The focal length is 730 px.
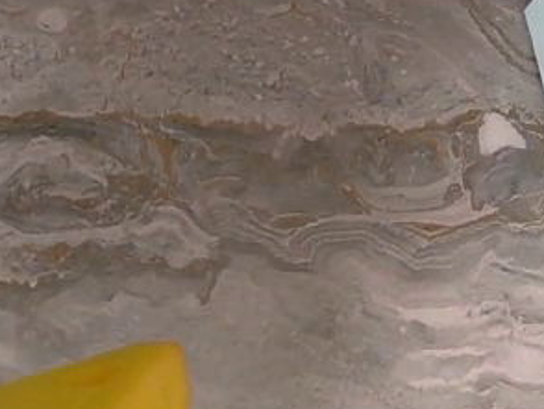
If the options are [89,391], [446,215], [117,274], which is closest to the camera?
[89,391]

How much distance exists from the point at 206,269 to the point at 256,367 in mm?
38

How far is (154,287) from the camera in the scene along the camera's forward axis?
0.867ft

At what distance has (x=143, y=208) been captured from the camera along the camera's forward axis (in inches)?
10.55

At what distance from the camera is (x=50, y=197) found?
10.40 inches

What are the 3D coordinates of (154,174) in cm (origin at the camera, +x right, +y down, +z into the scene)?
(-4.1, -1.1, 27.1)

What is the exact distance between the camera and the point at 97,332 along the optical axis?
259mm

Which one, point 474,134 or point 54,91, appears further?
point 474,134

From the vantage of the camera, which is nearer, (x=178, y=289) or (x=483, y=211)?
(x=178, y=289)

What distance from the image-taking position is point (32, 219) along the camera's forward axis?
262 mm

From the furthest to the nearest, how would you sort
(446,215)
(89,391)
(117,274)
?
1. (446,215)
2. (117,274)
3. (89,391)

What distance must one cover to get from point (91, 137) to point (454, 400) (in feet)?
0.534

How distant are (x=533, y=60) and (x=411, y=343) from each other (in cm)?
13.4

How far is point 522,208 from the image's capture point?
290mm

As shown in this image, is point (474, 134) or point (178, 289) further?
point (474, 134)

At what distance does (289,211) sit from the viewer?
0.276 meters

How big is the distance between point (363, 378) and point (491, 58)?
142 mm

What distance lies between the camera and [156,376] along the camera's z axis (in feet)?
0.290

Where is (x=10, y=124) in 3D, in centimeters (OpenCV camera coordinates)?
(-9.0, -2.8, 26.7)

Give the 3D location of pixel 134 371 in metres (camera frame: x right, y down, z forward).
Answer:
(-0.015, 0.018, 0.086)

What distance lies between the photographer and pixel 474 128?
0.961 ft

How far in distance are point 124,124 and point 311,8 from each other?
8.7 cm

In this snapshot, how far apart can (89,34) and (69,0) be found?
15 millimetres
